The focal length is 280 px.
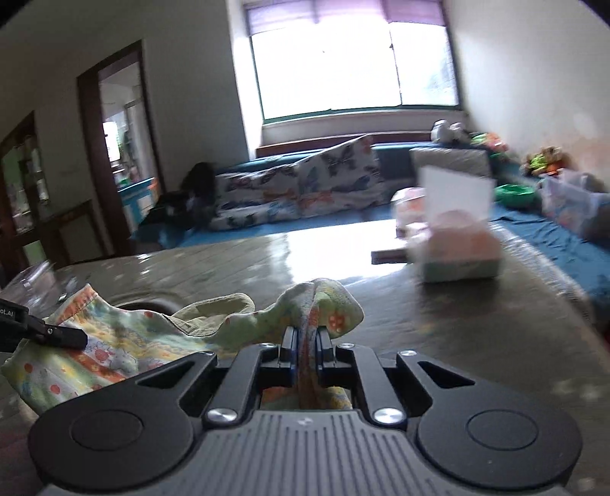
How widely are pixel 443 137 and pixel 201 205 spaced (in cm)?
183.2

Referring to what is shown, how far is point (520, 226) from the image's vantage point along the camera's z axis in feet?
3.658

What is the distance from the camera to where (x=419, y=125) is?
2.349m

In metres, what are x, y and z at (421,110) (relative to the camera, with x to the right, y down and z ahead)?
(1.127, -1.502, 2.300)

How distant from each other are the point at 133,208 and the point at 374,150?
9.181ft

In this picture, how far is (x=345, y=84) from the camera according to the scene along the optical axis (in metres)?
2.358

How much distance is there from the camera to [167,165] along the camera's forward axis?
2.039 metres

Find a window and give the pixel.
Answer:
[355,65]

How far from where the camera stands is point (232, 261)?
19.36 inches

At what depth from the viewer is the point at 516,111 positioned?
58.04 inches

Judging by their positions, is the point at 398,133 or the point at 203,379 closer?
the point at 203,379

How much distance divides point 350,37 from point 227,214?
2.175 meters

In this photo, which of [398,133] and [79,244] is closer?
[398,133]

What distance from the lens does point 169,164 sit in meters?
2.036

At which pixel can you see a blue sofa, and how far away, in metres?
(396,161), 1.831 metres

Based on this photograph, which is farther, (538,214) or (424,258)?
(538,214)

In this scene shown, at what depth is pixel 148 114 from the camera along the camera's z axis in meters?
1.839

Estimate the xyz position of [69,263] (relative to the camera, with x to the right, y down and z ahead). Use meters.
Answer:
(-2.735, -0.012, 2.436)

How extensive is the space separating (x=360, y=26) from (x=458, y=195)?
2872 mm
